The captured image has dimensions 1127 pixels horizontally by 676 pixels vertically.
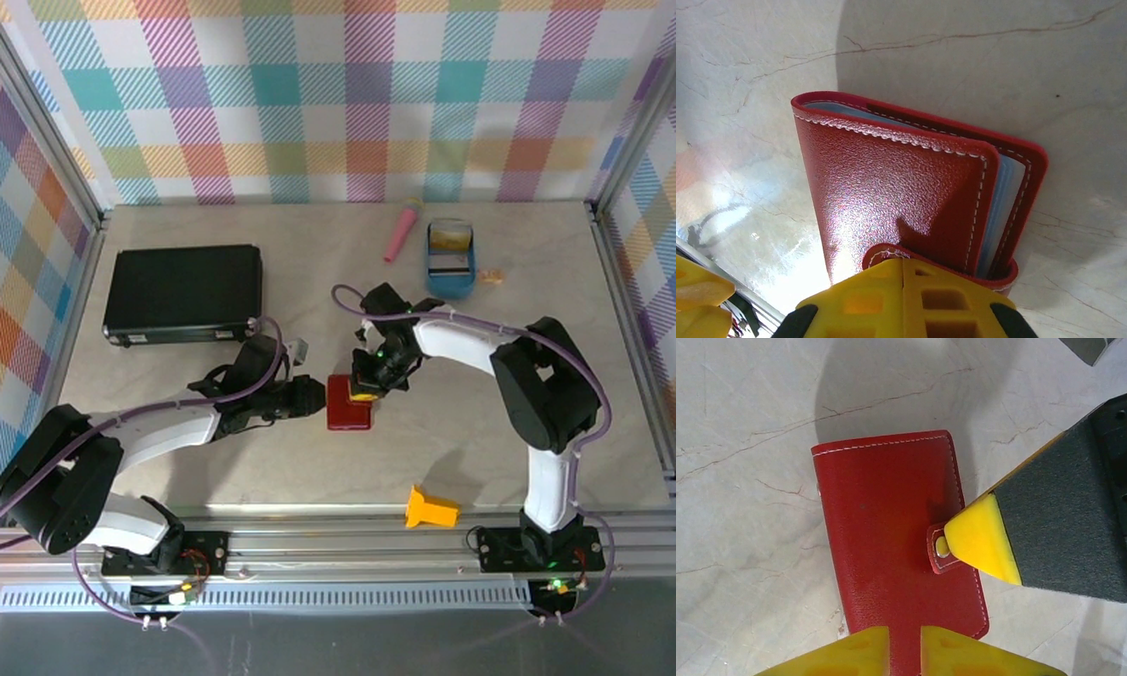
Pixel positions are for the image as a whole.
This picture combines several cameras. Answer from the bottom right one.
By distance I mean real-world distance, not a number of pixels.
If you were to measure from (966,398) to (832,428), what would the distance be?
9.1 centimetres

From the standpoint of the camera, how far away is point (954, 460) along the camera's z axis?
0.538 ft

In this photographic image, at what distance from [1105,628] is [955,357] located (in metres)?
0.264

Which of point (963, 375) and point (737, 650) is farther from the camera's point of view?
point (963, 375)

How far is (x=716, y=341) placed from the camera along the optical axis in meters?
0.119

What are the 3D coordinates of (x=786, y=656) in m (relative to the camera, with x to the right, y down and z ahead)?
(-0.044, 0.057, 0.126)

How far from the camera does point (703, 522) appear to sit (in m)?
0.112

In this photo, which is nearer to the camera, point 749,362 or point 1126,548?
point 1126,548

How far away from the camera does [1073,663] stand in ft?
0.834

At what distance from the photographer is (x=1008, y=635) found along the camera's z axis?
0.680ft

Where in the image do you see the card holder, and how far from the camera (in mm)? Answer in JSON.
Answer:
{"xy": [890, 543], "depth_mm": 138}

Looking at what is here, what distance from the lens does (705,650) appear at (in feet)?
0.360

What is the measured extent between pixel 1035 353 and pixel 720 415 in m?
0.221

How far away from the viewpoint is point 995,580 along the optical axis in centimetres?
20.3

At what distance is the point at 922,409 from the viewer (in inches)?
6.90

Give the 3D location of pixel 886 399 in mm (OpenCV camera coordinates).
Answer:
(-7, -52, 162)

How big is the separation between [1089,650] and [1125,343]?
1.036 feet
